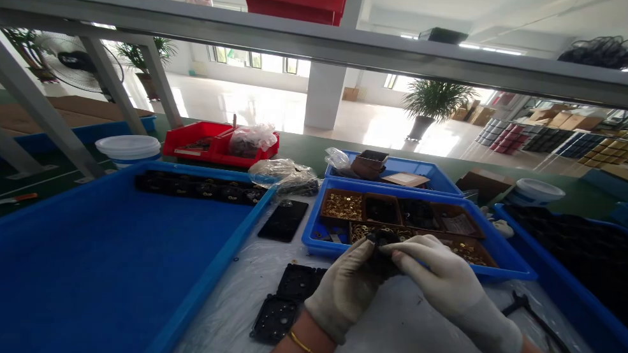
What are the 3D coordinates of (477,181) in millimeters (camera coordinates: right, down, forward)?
(627, 25, 713)

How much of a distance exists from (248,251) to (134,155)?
49.3 centimetres

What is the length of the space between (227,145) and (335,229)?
0.529 meters

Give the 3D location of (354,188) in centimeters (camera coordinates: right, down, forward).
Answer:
(12.0, 4.5, 56.8)

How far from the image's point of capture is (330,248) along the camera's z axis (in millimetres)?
351

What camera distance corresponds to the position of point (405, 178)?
670 millimetres

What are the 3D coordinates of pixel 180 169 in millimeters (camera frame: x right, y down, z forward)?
(-355, -25, 571)

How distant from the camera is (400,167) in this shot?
0.793 meters

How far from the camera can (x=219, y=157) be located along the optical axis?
680 millimetres

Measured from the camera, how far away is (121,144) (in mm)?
589

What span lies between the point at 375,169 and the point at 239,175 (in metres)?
0.429

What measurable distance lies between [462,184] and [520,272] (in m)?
0.505

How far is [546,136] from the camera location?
5.050m

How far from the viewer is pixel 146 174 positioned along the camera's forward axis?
563 millimetres

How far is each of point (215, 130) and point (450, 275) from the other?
39.76 inches

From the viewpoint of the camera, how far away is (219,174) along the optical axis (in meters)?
0.566

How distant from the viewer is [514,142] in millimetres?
4440
